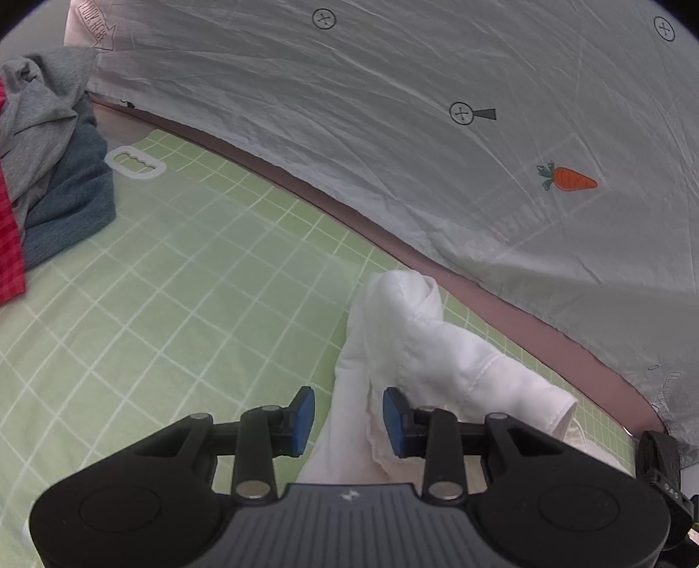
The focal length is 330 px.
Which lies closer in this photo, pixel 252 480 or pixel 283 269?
pixel 252 480

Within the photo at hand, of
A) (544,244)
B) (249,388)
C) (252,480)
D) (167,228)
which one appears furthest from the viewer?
(544,244)

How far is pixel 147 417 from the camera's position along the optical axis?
0.188 metres

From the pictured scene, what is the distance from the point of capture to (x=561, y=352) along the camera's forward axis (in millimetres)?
449

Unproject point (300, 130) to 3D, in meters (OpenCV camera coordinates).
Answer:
(-0.062, -0.239, 0.368)

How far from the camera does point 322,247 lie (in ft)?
1.216

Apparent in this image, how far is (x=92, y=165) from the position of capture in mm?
243

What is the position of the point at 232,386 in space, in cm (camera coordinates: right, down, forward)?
(-8.9, 5.3, 23.2)

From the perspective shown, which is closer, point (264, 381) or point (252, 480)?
point (252, 480)

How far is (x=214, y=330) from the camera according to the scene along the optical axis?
0.823 ft

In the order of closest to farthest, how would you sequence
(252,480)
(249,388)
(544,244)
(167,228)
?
(252,480) → (249,388) → (167,228) → (544,244)

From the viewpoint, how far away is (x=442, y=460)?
7.1cm

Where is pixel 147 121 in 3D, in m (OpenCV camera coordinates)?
(-0.320, -0.308, 0.373)

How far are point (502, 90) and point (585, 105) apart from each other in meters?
0.096

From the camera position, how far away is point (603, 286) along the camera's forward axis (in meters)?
0.348

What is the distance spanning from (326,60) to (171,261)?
0.285 m

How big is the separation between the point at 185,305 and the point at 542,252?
16.21 inches

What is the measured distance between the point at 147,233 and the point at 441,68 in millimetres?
350

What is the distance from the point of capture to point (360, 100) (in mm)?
323

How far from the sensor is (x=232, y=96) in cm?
35.2

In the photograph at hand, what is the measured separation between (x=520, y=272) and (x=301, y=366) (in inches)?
12.17

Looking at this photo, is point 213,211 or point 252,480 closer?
point 252,480

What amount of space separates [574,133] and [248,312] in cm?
38.9
